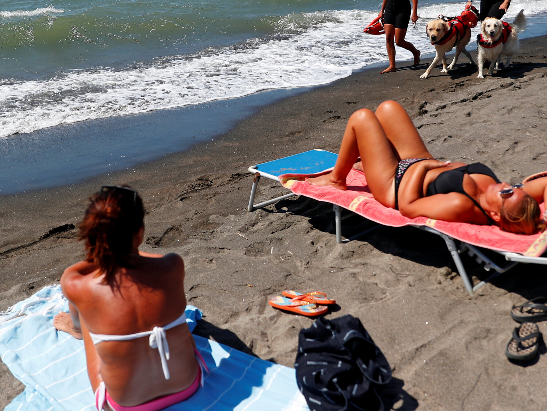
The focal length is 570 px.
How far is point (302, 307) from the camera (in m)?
3.39
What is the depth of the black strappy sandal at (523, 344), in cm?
285.7
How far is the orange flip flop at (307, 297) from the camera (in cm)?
347.3
